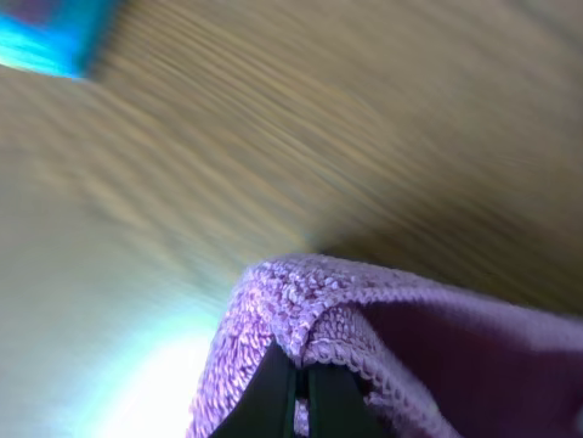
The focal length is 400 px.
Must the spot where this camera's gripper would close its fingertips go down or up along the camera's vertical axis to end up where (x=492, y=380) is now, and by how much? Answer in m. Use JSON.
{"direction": "down", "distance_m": 0.043}

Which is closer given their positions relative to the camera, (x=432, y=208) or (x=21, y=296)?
(x=432, y=208)

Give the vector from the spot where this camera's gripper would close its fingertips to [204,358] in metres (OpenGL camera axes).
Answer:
(-0.049, -0.041, -0.119)

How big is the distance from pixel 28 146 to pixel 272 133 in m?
0.166

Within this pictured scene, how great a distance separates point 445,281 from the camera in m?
0.195

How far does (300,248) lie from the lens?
21.3 centimetres

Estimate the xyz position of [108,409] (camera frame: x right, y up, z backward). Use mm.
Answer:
(-102, -106, -221)

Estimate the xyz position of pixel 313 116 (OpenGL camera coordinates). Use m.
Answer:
(0.013, 0.058, -0.224)

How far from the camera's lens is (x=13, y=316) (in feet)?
0.797

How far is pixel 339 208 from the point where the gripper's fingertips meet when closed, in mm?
126

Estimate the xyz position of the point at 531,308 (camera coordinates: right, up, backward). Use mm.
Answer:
(115, -43, -184)

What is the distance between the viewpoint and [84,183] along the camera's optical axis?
0.248 meters

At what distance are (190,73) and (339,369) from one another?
0.220m

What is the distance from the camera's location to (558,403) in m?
0.179

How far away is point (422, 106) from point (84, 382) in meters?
0.245

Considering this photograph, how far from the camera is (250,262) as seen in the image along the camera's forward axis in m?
0.218

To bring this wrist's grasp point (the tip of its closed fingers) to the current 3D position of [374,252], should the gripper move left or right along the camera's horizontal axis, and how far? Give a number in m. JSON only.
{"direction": "right", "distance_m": 0.041}

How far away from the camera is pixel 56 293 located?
240 mm

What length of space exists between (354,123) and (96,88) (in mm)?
170

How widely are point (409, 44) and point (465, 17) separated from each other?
0.110 ft

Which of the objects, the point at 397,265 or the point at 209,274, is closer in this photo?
the point at 397,265

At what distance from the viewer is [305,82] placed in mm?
228

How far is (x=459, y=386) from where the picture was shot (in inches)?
7.40

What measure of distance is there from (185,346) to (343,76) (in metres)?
0.175

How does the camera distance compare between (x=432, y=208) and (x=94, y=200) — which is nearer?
(x=432, y=208)
